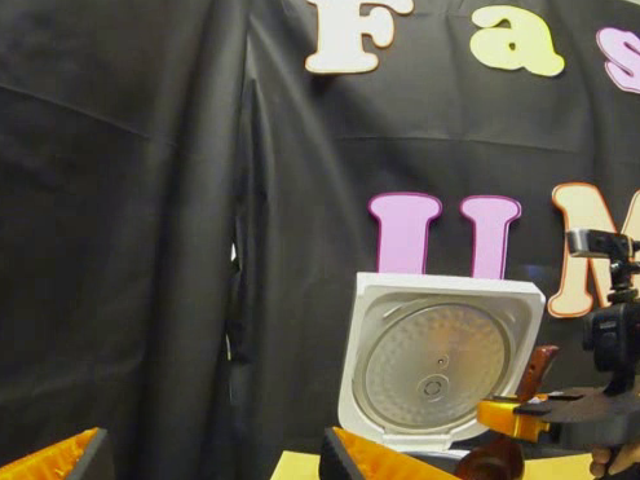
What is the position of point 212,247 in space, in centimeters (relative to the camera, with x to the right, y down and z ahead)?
(-19.6, 1.6, 74.0)

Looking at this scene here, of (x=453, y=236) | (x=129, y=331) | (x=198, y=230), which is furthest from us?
(x=453, y=236)

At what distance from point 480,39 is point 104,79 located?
828 mm

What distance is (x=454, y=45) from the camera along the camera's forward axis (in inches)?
33.49

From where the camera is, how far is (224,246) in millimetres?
772

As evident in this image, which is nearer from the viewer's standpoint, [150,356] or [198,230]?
[150,356]

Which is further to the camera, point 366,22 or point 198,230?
point 366,22

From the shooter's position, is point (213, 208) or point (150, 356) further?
point (213, 208)

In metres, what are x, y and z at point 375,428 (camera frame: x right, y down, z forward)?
(0.085, 0.271, 0.482)

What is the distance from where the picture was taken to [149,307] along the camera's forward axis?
58.0 cm

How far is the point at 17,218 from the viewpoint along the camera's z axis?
0.34 m

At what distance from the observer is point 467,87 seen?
0.83 metres

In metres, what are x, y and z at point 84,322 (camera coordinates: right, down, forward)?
(-0.285, 0.118, 0.439)

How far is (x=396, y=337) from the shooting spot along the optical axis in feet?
1.52

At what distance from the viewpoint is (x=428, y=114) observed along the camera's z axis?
85.4cm

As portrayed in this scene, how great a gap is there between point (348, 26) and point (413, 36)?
16.6 centimetres

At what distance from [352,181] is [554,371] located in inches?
25.26

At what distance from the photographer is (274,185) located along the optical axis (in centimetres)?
83.8

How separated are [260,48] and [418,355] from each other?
846 mm

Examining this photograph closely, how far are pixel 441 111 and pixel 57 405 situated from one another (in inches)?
36.13

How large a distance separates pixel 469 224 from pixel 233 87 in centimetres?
58.8

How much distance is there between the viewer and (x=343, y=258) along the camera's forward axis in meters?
0.86

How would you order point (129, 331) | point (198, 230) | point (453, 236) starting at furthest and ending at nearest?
point (453, 236) > point (198, 230) > point (129, 331)
